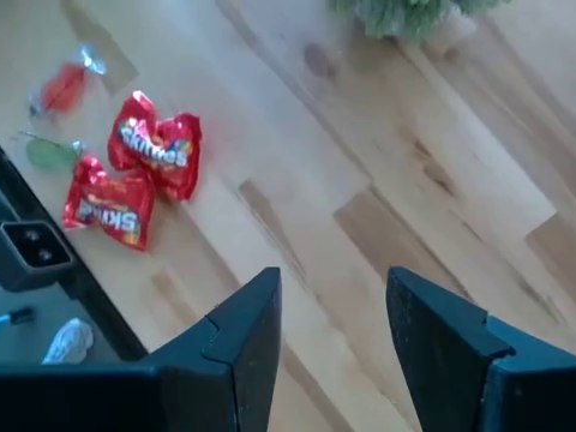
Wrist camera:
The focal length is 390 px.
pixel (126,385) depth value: 3.5 cm
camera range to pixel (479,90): 28.6 cm
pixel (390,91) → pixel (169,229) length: 20.5 cm
